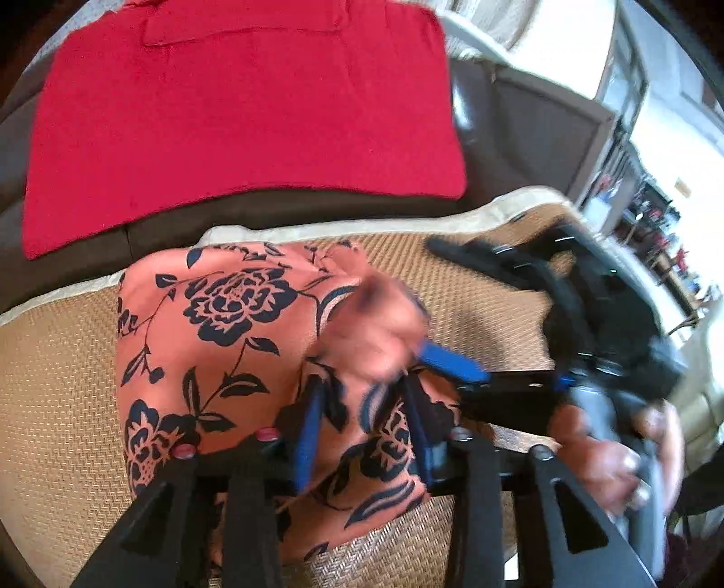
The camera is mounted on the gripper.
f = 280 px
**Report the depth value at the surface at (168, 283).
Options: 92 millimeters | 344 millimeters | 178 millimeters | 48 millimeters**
178 millimeters

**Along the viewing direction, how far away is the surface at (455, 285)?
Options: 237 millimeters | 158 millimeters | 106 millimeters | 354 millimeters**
354 millimeters

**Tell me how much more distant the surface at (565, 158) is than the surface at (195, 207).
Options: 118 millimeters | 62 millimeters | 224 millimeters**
224 millimeters

